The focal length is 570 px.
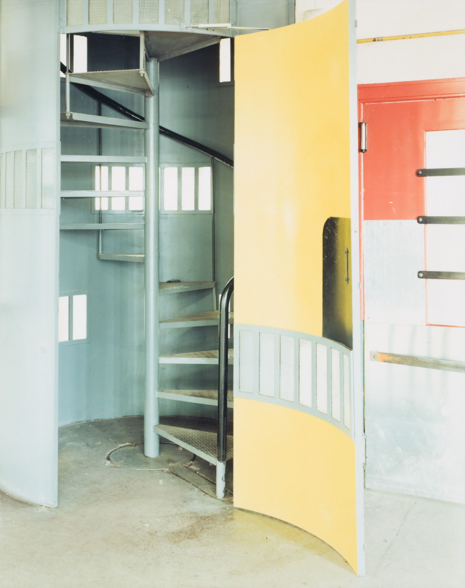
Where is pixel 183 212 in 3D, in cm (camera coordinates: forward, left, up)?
(511, 44, 73)

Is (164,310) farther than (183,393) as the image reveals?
Yes

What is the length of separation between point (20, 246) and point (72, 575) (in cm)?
192

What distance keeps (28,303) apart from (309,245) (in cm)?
178

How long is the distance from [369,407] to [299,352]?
2.80ft

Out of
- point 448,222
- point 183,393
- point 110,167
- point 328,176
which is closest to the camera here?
point 328,176

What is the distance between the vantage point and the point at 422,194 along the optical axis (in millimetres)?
3576

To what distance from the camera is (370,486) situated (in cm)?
381

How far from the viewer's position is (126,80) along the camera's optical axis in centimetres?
386

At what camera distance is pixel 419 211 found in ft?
11.8

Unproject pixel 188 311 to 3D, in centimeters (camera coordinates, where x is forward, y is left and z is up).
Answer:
(518, 40, -16)

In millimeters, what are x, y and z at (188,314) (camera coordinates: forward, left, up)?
(5188, 397, -189)

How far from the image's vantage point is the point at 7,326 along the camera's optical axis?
370 cm

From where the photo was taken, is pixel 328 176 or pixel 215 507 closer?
pixel 328 176

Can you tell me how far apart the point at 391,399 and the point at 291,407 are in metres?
0.82

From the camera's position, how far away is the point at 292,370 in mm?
3299

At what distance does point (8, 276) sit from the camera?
368 centimetres

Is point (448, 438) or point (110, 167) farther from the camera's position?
point (110, 167)

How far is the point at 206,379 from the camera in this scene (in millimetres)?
5195

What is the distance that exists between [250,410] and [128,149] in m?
2.79

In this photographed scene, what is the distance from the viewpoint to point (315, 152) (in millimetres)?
3047

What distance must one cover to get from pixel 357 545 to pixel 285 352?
1078 mm

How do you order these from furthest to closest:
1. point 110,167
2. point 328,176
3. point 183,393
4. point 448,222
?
point 110,167 > point 183,393 > point 448,222 > point 328,176
